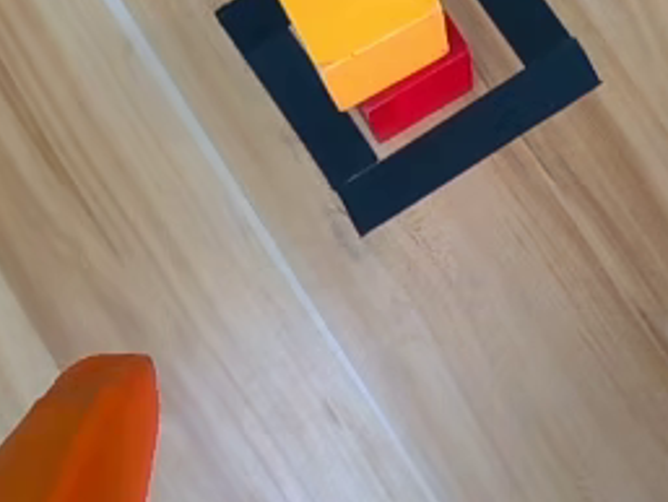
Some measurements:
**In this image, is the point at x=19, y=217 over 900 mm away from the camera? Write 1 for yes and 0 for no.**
0

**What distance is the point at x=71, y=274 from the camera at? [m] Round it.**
That's 0.38 m.

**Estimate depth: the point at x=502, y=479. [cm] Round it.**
It's about 35 cm away.

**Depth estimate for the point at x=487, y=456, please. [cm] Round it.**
Looks like 35 cm.

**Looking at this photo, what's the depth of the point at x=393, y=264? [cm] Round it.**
Close to 37 cm.

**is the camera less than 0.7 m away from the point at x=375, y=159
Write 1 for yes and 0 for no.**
1

